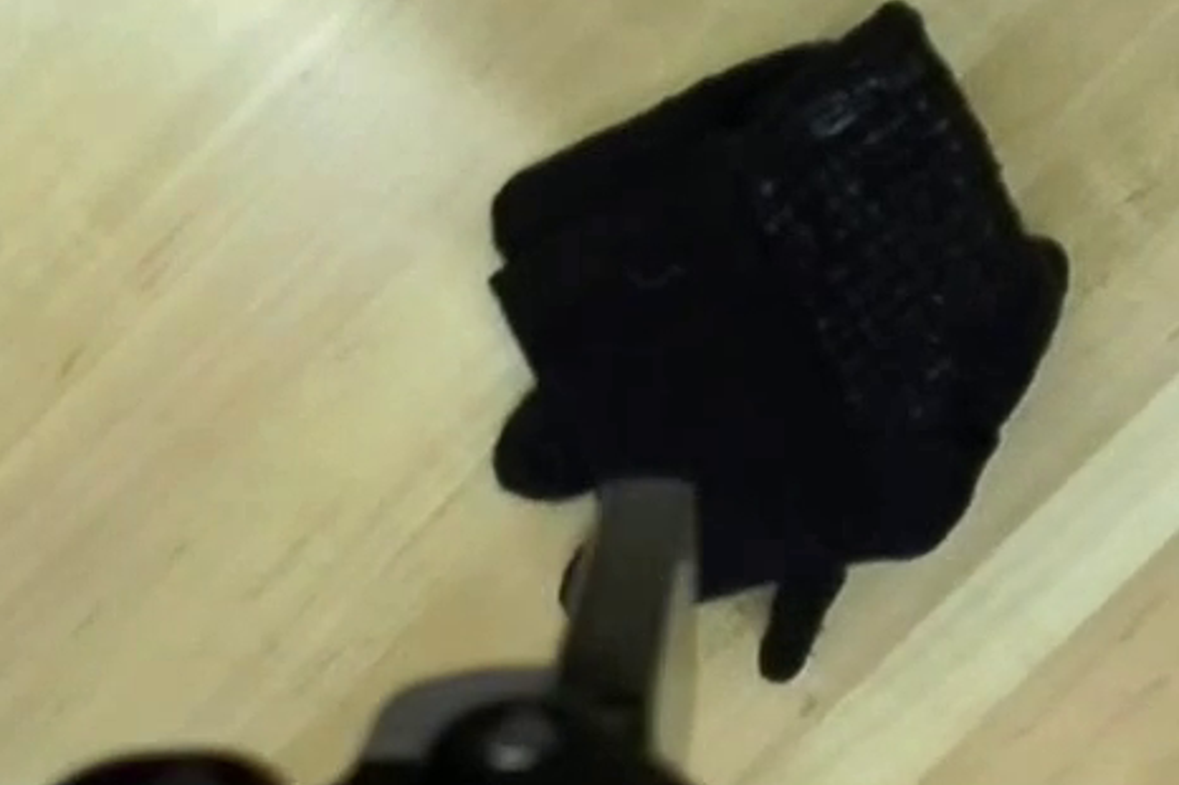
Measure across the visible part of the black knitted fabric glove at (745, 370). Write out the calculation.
Physical span ≈ 11.5 cm
Edge pixels: (536, 498), (1013, 207)
Span in the image = √((1013 − 536)² + (498 − 207)²) = 559 px
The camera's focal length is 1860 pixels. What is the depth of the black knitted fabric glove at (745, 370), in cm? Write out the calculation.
Depth = focal length × physical span / span in the image = 1860 × 11.5 / 559 = 38.3 cm
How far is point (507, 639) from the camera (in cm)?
38.9
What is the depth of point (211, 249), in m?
0.365
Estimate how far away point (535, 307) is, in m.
0.362
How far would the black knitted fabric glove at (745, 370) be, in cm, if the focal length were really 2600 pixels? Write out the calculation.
Depth = focal length × physical span / span in the image = 2600 × 11.5 / 559 = 53.5 cm
